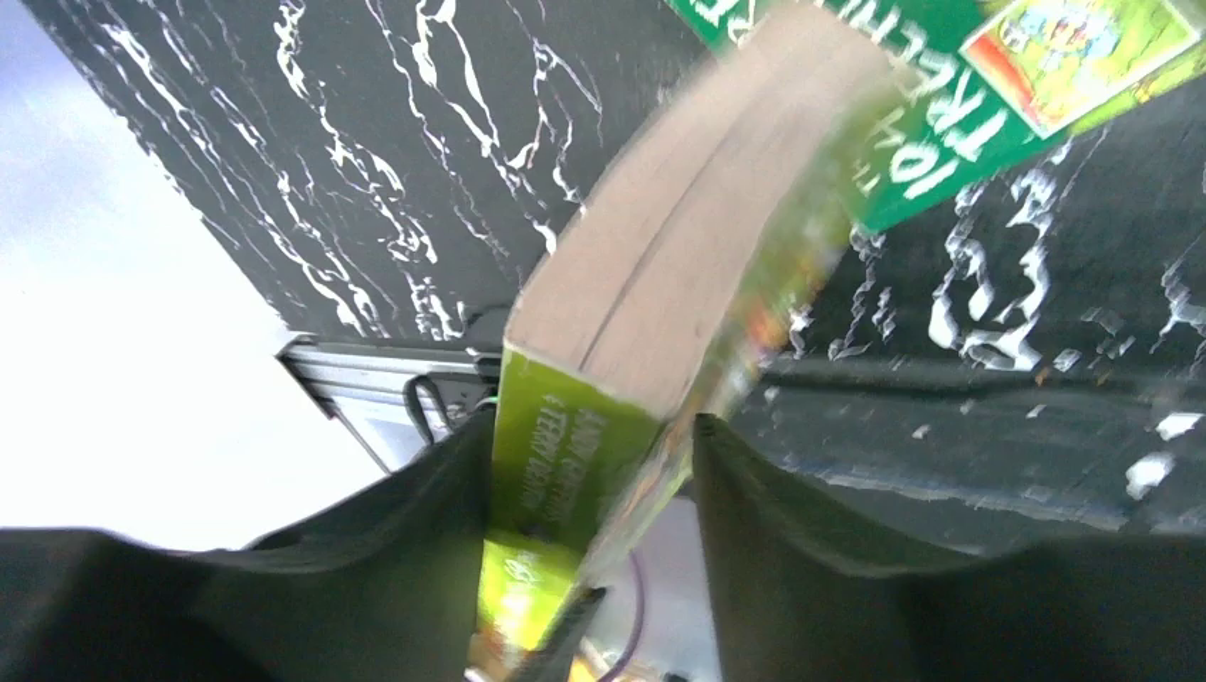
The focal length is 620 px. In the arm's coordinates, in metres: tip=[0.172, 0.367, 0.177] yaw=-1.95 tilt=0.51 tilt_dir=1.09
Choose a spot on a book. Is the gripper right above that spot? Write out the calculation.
Book: pixel (706, 240)
Where the gripper would land: (776, 133)
Gap right in the picture ~ 0.020 m (measured in the arm's xy plane; from this camera angle, the point appears left of the landing spot)
Gap up in the picture ~ 0.048 m (measured in the arm's xy plane; from this camera angle, the point appears below the landing spot)
Picture right, in the arm's axes = (cos(yaw), sin(yaw)) = (cos(-1.95), sin(-1.95)) = (-0.370, -0.929)
Picture up, in the arm's axes = (-sin(yaw), cos(yaw)) = (0.929, -0.370)
Move = gap right * picture right + gap up * picture up = 0.020 * (-0.370, -0.929) + 0.048 * (0.929, -0.370) = (0.037, -0.036) m
Target = tip + move = (0.172, 0.367) + (0.037, -0.036) = (0.209, 0.331) m
Length of the move = sqrt(0.037**2 + (-0.036)**2) = 0.052 m
Lined up (within 0.02 m)? 0.052 >= 0.02, so no
